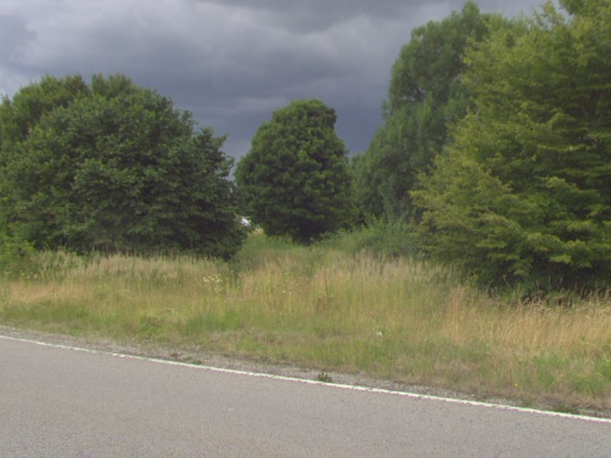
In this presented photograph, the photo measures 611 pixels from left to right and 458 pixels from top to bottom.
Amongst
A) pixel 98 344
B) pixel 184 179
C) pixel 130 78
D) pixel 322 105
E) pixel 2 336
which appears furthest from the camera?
pixel 322 105

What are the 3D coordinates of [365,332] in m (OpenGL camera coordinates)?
(0.86, -1.42, -10.22)

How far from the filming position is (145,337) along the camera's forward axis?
437 inches

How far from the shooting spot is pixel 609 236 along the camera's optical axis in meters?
11.9

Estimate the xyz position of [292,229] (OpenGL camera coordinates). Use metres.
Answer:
(-0.97, 0.00, -53.23)

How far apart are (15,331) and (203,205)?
1508 cm

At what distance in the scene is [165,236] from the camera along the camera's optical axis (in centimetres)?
2435

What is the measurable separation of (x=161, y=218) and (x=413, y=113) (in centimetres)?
930

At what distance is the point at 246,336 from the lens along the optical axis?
34.1ft

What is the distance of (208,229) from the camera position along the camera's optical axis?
26589 mm

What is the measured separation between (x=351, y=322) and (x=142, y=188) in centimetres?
1390

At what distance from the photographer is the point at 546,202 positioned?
41.2 feet

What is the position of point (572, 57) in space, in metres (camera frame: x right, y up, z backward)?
(4.41, 2.77, -11.82)

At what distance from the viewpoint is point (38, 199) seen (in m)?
23.9

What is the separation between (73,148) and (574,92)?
18078 mm

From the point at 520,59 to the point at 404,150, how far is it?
39.7ft

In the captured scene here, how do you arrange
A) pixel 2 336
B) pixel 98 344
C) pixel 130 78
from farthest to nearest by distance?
pixel 130 78 > pixel 2 336 > pixel 98 344

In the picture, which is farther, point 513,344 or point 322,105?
point 322,105

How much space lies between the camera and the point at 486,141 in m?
13.1

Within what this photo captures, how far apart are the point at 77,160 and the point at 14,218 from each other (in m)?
2.88

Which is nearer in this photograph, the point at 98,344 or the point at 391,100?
the point at 98,344

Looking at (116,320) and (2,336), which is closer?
(2,336)

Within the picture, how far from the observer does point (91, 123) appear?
24797mm
